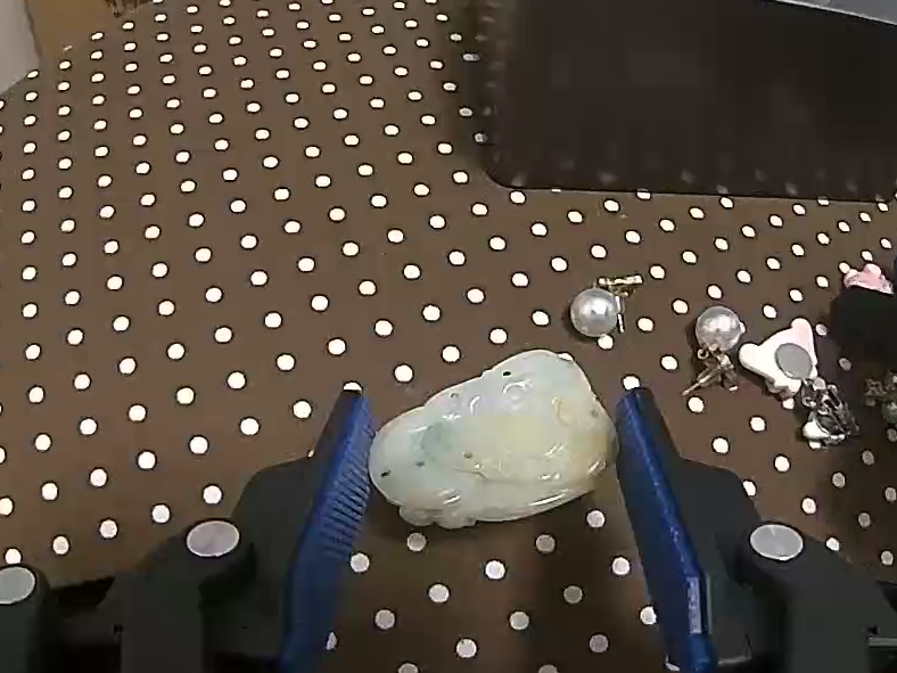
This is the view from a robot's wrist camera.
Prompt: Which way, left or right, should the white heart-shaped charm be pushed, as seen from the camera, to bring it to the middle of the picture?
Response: Left.

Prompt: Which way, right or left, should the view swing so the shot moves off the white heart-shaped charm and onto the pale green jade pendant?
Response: Left.

